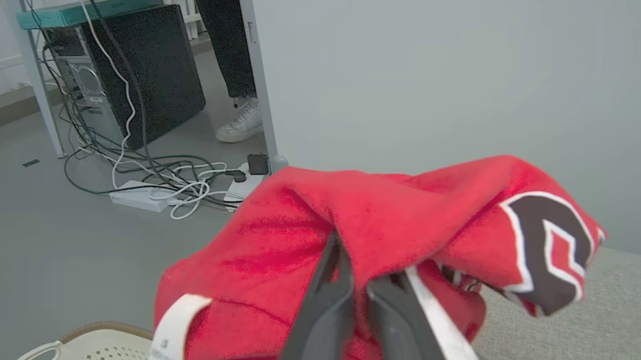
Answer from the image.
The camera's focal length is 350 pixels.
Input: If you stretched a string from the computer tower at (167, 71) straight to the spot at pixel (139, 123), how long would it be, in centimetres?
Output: 27.7 cm
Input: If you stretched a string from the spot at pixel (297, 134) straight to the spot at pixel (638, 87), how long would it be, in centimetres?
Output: 57.7 cm
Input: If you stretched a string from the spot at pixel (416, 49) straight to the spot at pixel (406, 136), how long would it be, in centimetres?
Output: 14.9 cm
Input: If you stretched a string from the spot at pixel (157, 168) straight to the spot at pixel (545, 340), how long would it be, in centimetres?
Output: 134.2 cm
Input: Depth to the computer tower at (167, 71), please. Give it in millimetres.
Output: 1626 mm
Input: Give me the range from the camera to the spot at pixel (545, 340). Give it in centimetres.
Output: 22.0 cm
